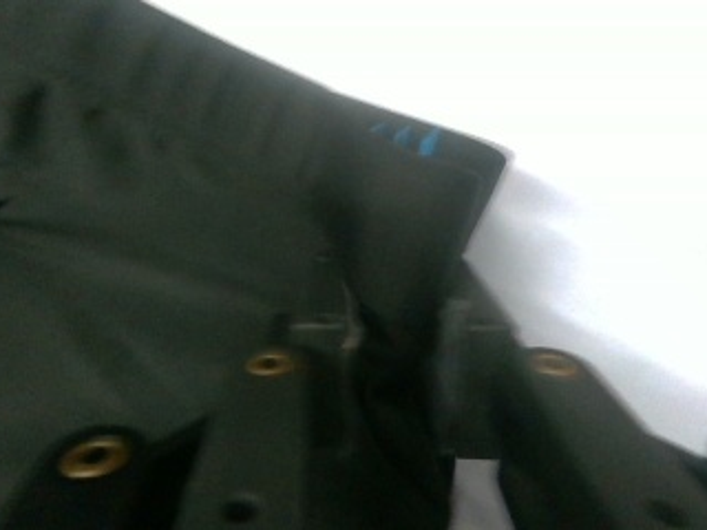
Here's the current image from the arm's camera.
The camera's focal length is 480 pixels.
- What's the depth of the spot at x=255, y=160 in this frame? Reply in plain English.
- In camera coordinates, the spot at x=255, y=160 has a depth of 17.3 cm.
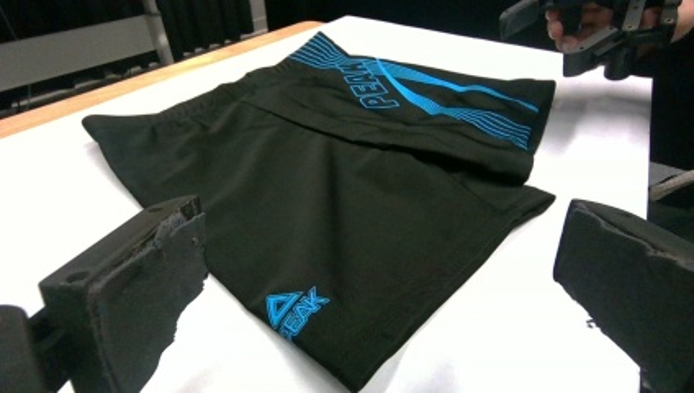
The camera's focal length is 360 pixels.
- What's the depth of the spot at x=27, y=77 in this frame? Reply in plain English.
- In camera coordinates, the spot at x=27, y=77 has a depth of 139.8 cm.
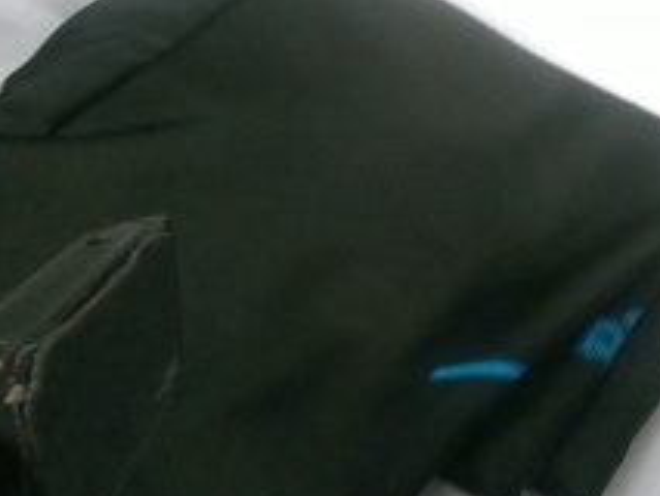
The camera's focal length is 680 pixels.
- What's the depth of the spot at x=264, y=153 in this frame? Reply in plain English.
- In camera coordinates, the spot at x=264, y=153 has a depth of 21.4 cm.
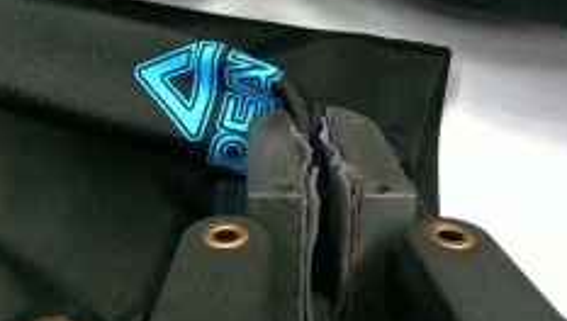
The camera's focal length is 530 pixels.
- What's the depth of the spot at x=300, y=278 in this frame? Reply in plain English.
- In camera coordinates, the spot at x=300, y=278 has a depth of 8.2 cm.
